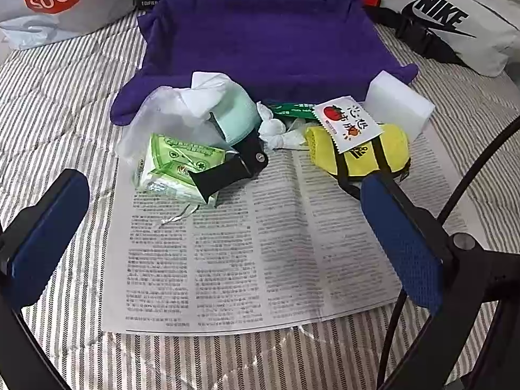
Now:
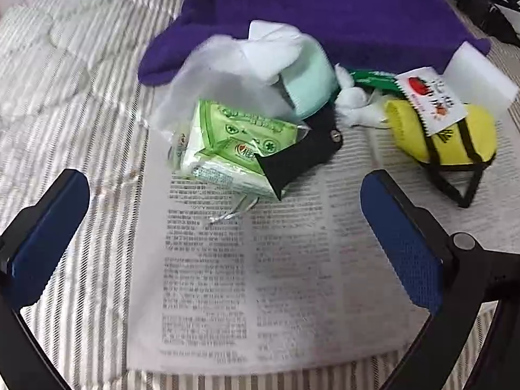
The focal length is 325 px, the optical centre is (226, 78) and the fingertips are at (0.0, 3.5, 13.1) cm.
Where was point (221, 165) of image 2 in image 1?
[168, 181]
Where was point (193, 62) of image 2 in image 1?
[147, 107]
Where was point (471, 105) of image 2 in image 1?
[386, 124]
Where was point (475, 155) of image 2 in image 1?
[386, 166]
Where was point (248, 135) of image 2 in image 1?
[186, 158]
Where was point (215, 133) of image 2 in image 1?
[162, 157]
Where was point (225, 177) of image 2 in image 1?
[170, 189]
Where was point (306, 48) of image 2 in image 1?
[229, 92]
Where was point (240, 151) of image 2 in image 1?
[180, 170]
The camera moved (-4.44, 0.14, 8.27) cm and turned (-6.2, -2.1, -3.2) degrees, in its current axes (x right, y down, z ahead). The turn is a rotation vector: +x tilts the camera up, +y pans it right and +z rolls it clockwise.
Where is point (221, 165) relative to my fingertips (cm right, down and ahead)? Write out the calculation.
In image 1: (168, 181)
Lens distortion: too large to triangulate
Depth by eye: about 21.2 cm
Right of the camera = (x - centre x) * depth / focal length = (221 - 226) * 21.2 / 325 = -0.3 cm
Down from the camera = (y - centre y) * depth / focal length = (165 - 78) * 21.2 / 325 = 5.7 cm
From the fingertips = (right, down, depth) - fingertips = (-0.3, 5.7, 21.2) - (0.0, 3.5, 13.1) = (-0.3, 2.2, 8.1) cm
Between the fingers? no
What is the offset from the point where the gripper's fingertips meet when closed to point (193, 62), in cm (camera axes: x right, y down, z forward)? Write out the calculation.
In image 1: (147, 107)
Lens distortion: too large to triangulate
Depth by eye: about 24.0 cm
Right of the camera = (x - centre x) * depth / focal length = (193 - 226) * 24.0 / 325 = -2.4 cm
Down from the camera = (y - centre y) * depth / focal length = (62 - 78) * 24.0 / 325 = -1.2 cm
From the fingertips = (right, down, depth) - fingertips = (-2.4, -1.2, 24.0) - (0.0, 3.5, 13.1) = (-2.4, -4.7, 10.9) cm
Between the fingers? no
